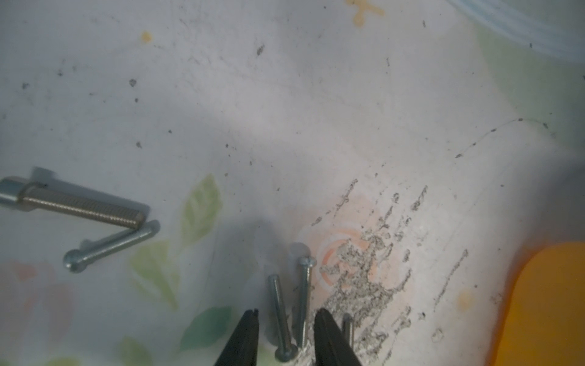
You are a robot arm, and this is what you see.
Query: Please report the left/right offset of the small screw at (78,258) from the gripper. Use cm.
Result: left by 8.9 centimeters
